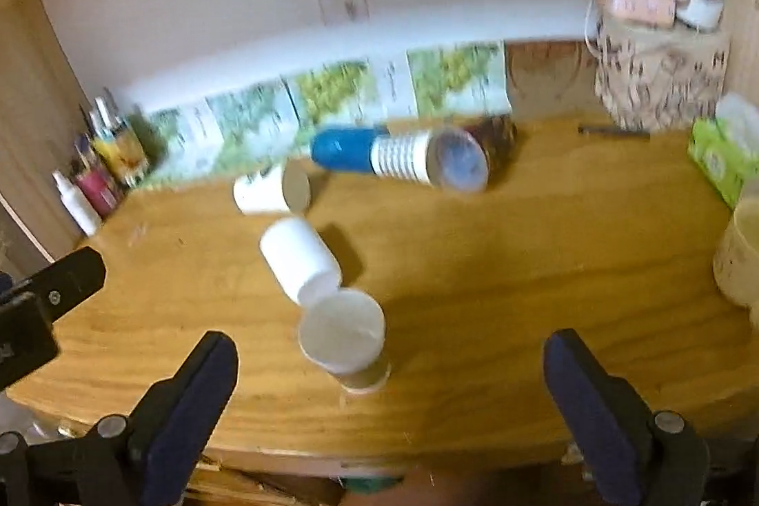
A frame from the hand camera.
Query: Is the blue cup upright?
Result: No, it's on its side
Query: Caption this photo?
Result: A gripper reaches toward several cups scattered on a wooden table.
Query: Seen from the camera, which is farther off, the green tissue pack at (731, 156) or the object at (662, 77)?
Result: The object at (662, 77) is the farther one.
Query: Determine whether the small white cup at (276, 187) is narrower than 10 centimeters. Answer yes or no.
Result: yes
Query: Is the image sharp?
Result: No, it's somewhat blurry
